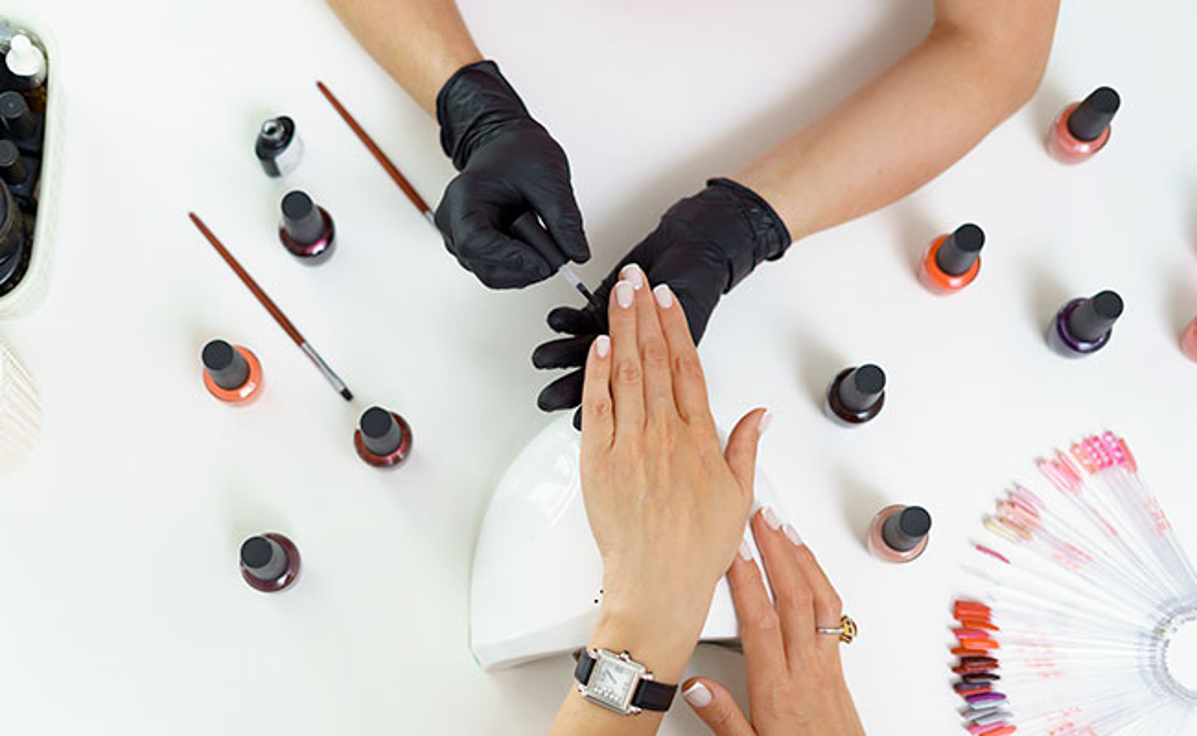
Operator: What's the grasp width for the nail polish bottle near <1083, 127>? (in meters) Just the number.
Robot: 0.030
Operator: Before I pick it up, is the wristwatch wider than 0.01 metres? (yes/no)
Robot: Yes.
Operator: I'd like the distance from the camera to the wristwatch. (in meters) Just the number.
Robot: 0.760
